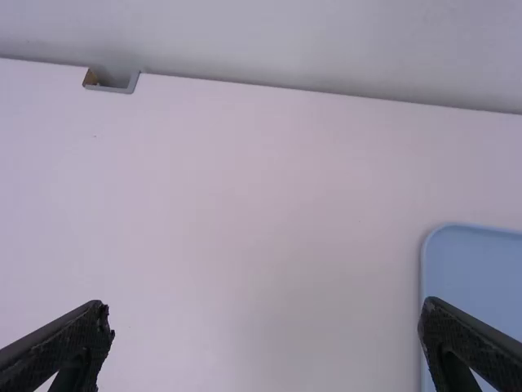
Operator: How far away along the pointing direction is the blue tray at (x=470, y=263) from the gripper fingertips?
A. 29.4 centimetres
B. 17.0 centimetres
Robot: B.
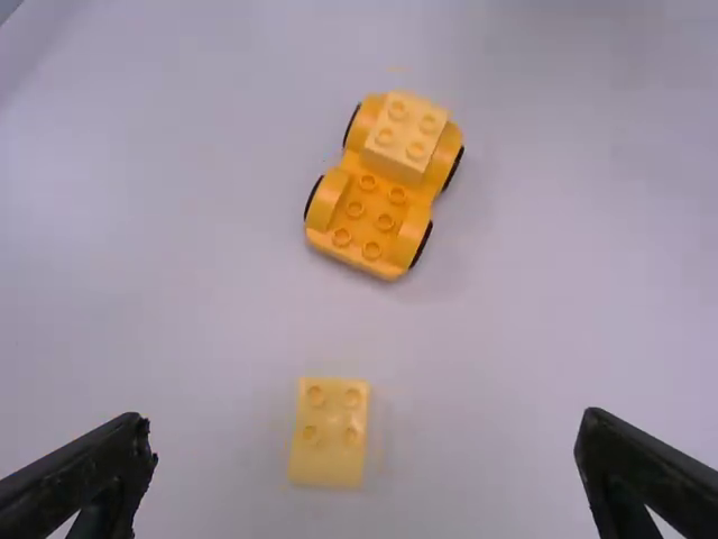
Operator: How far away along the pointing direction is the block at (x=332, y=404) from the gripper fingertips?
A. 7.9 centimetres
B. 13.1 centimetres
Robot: A.
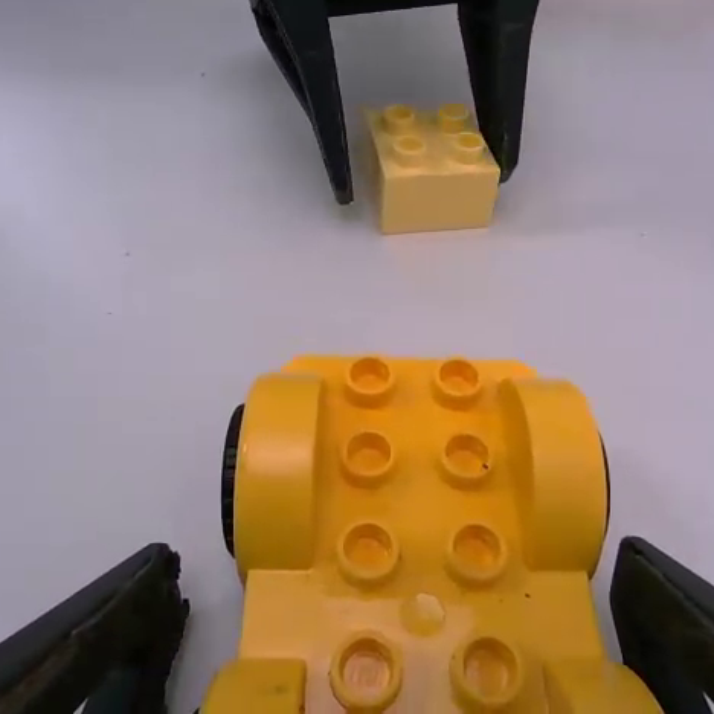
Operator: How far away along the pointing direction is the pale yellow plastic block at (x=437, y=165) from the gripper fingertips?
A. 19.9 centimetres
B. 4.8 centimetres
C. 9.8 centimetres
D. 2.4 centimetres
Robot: C.
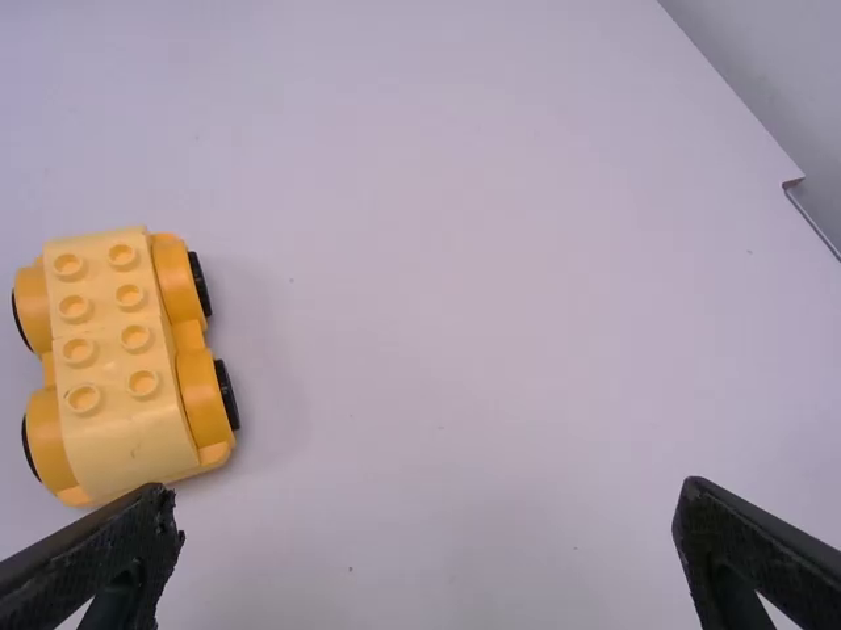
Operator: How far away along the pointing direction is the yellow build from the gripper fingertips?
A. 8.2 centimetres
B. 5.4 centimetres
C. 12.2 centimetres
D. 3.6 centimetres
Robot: B.
